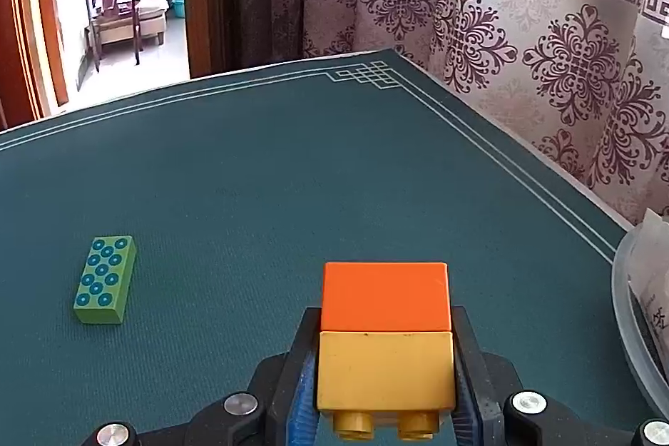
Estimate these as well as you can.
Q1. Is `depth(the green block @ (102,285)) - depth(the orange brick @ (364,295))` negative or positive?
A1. positive

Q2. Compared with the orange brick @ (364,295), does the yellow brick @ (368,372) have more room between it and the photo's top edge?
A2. yes

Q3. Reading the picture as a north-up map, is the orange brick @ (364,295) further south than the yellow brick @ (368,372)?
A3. no

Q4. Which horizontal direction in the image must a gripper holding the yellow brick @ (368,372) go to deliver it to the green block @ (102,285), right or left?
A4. left

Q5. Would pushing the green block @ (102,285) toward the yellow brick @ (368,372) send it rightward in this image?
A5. yes

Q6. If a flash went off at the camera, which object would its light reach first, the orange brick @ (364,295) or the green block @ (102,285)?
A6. the orange brick

